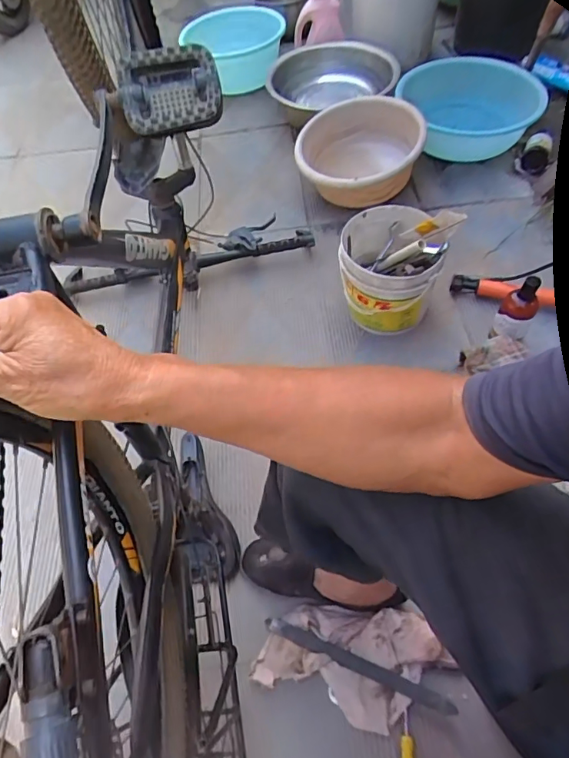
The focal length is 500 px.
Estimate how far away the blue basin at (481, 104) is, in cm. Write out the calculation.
Edge pixels: (395, 96), (548, 96)
True span ≈ 42.1 cm
Span in pixels = 548 - 395 = 153 px
Depth = focal length × true span / span in pixels = 500 × 42.1 / 153 = 137.6 cm
